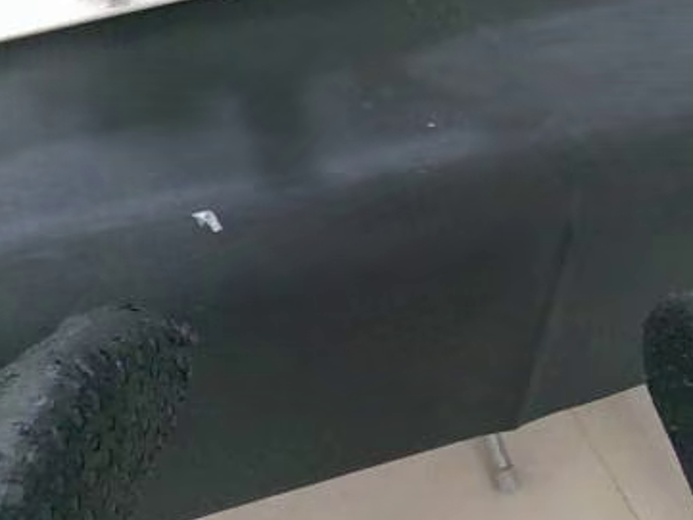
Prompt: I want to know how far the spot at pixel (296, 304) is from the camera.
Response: about 8.6 inches

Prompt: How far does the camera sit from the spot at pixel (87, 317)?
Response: about 3.6 inches

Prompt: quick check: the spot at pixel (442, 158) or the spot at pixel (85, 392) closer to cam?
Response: the spot at pixel (85, 392)

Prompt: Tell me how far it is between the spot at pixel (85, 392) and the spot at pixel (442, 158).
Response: about 6.1 inches

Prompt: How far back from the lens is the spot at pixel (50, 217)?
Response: about 7.9 inches

